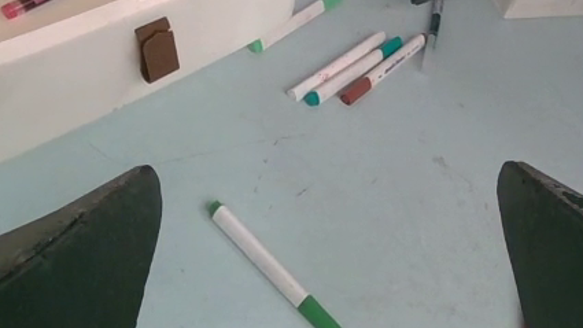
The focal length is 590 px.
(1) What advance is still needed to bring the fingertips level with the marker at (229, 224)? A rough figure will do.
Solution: Roughly 11 cm ahead of the tips.
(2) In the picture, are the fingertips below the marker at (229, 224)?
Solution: No.
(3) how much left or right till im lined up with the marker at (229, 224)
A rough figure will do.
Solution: Just about 7 cm to the left.
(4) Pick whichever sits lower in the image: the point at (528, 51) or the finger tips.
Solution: In the image, the finger tips appear lower than the point at (528, 51).
